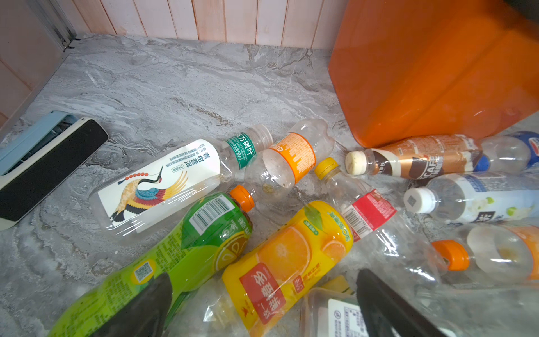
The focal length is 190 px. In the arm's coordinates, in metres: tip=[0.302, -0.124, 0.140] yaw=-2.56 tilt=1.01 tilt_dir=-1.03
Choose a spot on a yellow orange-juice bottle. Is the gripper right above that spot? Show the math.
Yellow orange-juice bottle: at (238, 305)
Where the gripper would land: (256, 289)
Gap right in the picture ≈ -0.013 m
Gap up in the picture ≈ -0.011 m
Picture right, in the arm's axes = (cos(yaw), sin(yaw)) = (cos(-2.56), sin(-2.56)) = (-0.836, -0.549)
Picture up, in the arm's axes = (-sin(yaw), cos(yaw)) = (0.549, -0.836)
Move = gap right · picture right + gap up · picture up = -0.013 · (-0.836, -0.549) + (-0.011) · (0.549, -0.836) = (0.005, 0.016) m
Goal = tip + move = (0.302, -0.124) + (0.005, 0.016) = (0.307, -0.108) m
Length of the move = √(0.005² + 0.016²) = 0.017 m
Lined up (within 0.02 m)? 0.017 < 0.02, so yes
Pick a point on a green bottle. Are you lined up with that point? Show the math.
Green bottle: at (150, 287)
Where the gripper would land: (256, 289)
Gap right in the picture ≈ -0.049 m
Gap up in the picture ≈ -0.001 m
Picture right, in the arm's axes = (cos(yaw), sin(yaw)) = (cos(-2.56), sin(-2.56)) = (-0.836, -0.549)
Picture up, in the arm's axes = (-sin(yaw), cos(yaw)) = (0.549, -0.836)
Move = gap right · picture right + gap up · picture up = -0.049 · (-0.836, -0.549) + (-0.001) · (0.549, -0.836) = (0.040, 0.028) m
Goal = tip + move = (0.302, -0.124) + (0.040, 0.028) = (0.342, -0.096) m
Length of the move = √(0.040² + 0.028²) = 0.049 m
Lined up (within 0.02 m)? 0.049 ≥ 0.02, so no
